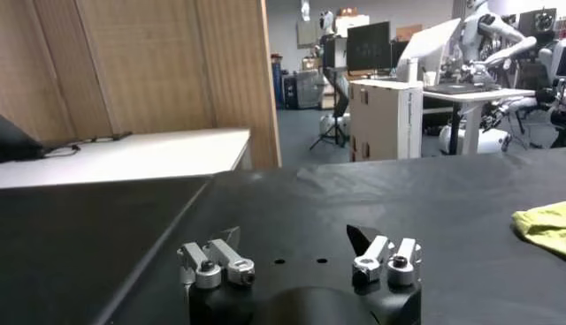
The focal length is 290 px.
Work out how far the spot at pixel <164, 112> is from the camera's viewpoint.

1.43 meters

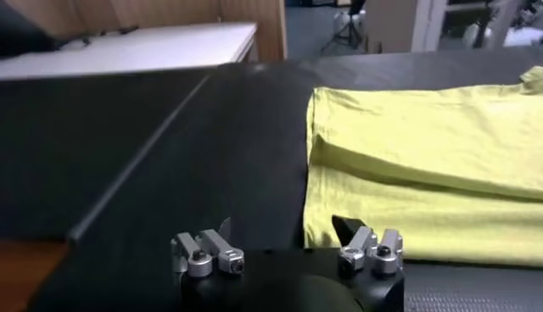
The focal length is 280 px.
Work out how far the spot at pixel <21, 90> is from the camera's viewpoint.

0.68 meters

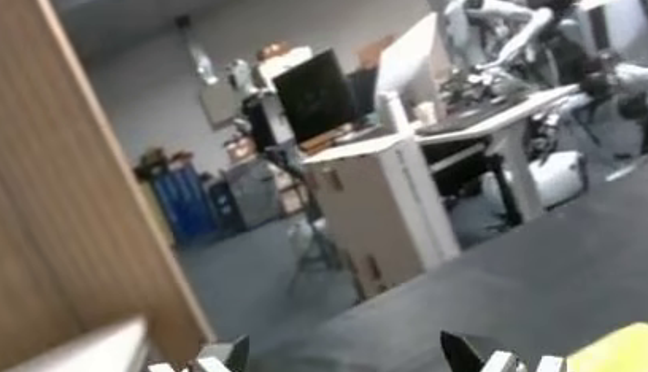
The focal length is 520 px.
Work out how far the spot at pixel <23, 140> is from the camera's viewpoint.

1.16 meters

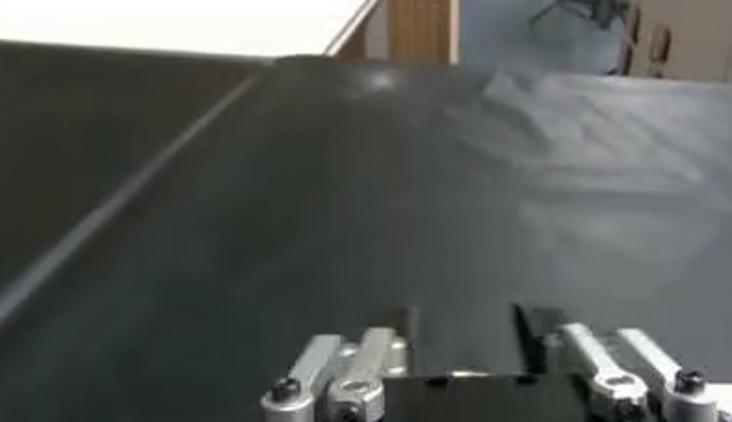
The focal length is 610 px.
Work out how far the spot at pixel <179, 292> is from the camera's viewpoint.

0.31 meters

